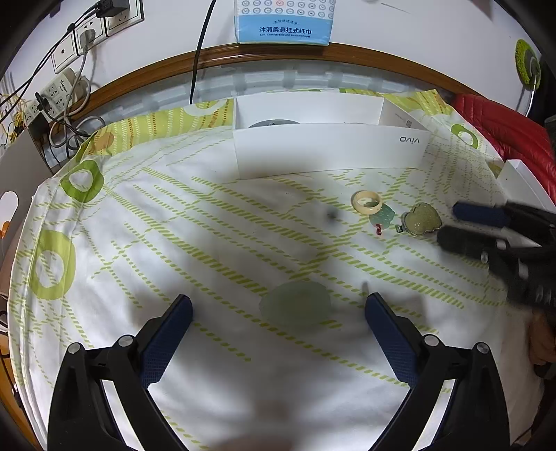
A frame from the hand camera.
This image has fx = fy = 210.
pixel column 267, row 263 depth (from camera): 0.127 metres
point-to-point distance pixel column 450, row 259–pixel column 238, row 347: 0.158 metres
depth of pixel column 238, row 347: 0.099 metres
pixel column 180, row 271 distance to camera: 0.123 metres
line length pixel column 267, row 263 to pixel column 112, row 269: 0.117 metres
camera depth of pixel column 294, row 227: 0.142 metres
